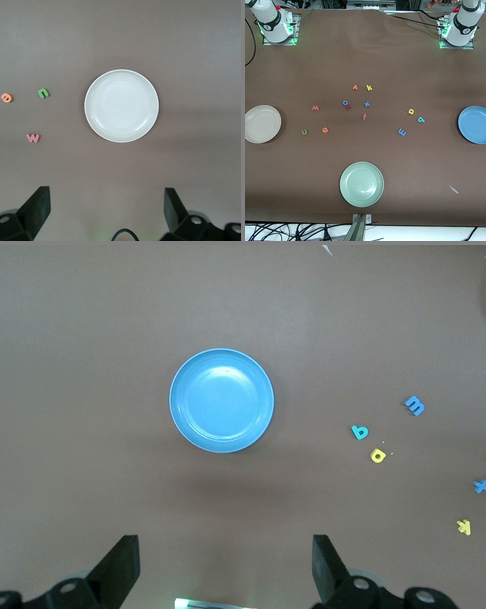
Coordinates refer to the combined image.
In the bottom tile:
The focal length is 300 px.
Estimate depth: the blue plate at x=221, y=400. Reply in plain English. From where the picture was taken, the blue plate at x=221, y=400 is about 22.6 in away.
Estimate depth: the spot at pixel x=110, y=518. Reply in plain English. From where the picture was taken, the spot at pixel x=110, y=518 is about 24.8 in away.
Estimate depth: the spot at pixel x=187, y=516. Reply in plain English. From where the picture was taken, the spot at pixel x=187, y=516 is about 24.7 in away.
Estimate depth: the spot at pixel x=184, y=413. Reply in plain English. From where the picture was taken, the spot at pixel x=184, y=413 is about 22.6 in away.
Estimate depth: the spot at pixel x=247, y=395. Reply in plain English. From where the picture was taken, the spot at pixel x=247, y=395 is about 22.5 in away.
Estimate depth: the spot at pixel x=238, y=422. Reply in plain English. From where the picture was taken, the spot at pixel x=238, y=422 is about 22.9 in away.
